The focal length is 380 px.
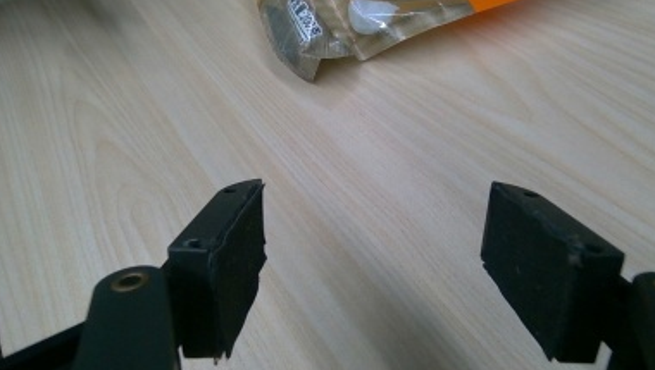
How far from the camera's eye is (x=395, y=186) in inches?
6.42

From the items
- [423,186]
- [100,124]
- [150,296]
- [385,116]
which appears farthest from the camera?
[100,124]

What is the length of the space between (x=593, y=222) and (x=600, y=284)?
9.3cm

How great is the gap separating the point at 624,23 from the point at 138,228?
0.262 meters

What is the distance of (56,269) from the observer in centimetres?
17.3

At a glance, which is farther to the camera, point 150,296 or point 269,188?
point 269,188

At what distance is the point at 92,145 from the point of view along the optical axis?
209 millimetres

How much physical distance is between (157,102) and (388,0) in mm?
141

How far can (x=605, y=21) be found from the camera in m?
0.188

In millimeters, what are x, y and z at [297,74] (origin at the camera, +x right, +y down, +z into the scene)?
(-16, -61, 205)

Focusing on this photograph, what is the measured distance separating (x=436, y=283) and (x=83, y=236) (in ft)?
0.530

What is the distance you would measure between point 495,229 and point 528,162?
0.265 feet

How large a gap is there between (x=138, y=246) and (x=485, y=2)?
0.204m

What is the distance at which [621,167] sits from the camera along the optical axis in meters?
0.149

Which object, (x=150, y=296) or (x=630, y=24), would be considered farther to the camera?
(x=630, y=24)

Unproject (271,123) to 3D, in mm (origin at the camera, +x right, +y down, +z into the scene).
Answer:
(-29, -32, 194)

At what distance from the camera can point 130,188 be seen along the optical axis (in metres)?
0.189

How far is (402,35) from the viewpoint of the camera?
7.44 inches

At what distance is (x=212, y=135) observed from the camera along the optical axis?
197 mm

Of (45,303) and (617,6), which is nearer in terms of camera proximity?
(45,303)

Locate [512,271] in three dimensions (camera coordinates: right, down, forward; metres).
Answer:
(0.042, 0.020, 0.085)

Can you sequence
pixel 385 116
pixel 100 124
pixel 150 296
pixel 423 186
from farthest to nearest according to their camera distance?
pixel 100 124, pixel 385 116, pixel 423 186, pixel 150 296

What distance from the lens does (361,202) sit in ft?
0.532
